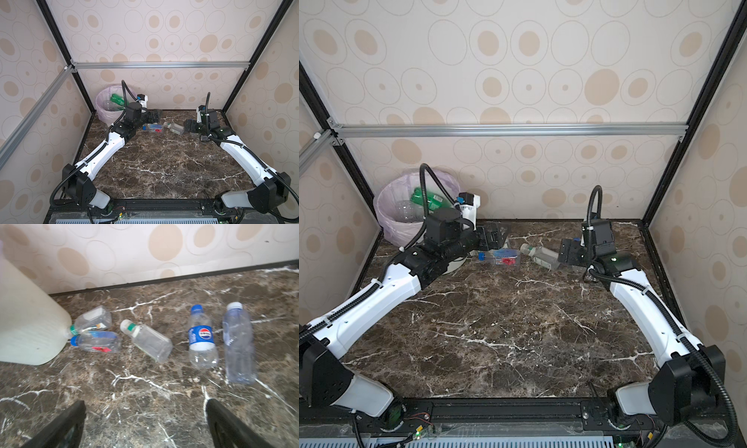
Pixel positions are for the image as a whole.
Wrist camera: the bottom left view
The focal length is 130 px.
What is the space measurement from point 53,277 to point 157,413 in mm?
622

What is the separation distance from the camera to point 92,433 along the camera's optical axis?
317 mm

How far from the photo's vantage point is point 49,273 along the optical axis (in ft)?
1.625

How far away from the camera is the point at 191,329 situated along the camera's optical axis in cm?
31.5

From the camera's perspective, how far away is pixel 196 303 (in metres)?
0.395

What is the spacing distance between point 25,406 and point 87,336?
290 mm

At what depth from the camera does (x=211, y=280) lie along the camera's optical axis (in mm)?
415

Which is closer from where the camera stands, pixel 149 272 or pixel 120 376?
pixel 120 376

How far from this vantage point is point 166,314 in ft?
1.319

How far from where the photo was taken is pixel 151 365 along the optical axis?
13.87 inches

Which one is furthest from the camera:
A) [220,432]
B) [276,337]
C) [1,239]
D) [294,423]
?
[1,239]

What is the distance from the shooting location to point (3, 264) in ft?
0.853

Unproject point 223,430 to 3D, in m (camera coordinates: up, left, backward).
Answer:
(-0.052, -0.043, -0.076)

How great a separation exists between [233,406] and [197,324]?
18.7 centimetres

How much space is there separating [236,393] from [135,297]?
0.390 meters

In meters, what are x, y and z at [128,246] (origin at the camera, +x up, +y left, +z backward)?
(0.269, 0.068, -0.394)

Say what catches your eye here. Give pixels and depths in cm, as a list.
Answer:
- square green-collared bottle [147, 340]: 31.8 cm
- bin [21, 332]: 30.7 cm

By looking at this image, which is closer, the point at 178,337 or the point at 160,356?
the point at 160,356
